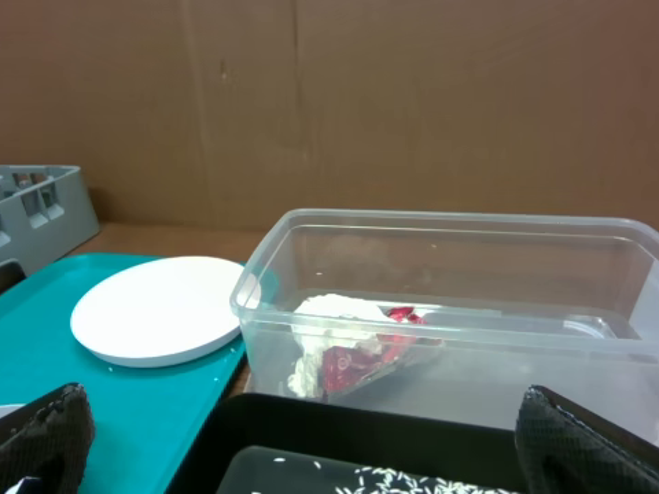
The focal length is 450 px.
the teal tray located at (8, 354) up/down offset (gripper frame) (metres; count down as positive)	0.20
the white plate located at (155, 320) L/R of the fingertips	left
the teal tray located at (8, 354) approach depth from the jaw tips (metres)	0.26
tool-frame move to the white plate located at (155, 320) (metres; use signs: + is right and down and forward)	-0.15, 0.18, 0.30
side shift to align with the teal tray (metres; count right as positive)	-0.28
